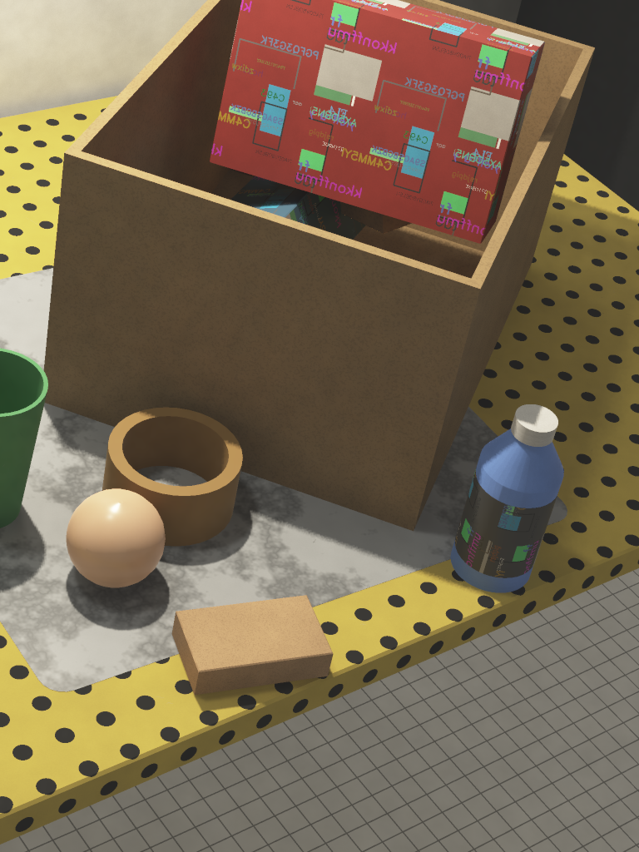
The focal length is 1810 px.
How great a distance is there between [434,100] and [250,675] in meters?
0.464

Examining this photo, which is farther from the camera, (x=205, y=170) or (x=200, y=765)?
(x=200, y=765)

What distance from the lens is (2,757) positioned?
3.629ft

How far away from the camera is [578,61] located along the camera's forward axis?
147.7 centimetres

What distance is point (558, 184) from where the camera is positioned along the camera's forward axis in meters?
1.760

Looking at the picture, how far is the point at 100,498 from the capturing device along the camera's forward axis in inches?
47.49

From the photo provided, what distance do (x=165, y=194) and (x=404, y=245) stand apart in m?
0.433

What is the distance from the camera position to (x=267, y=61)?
138.1 centimetres

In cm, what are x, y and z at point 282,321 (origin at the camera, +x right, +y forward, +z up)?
(-2.6, 126.0, 7.3)

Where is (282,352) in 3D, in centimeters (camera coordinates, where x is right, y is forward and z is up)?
(-2.6, 127.5, 5.2)

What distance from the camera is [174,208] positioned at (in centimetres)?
123.4

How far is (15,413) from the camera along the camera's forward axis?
1.184 metres

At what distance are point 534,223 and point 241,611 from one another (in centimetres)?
47.4

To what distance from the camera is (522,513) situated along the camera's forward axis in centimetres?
124.7

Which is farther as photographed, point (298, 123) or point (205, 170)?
point (205, 170)

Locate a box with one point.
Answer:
[378,107]

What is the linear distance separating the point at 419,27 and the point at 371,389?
281 mm

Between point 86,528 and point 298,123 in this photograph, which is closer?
point 86,528
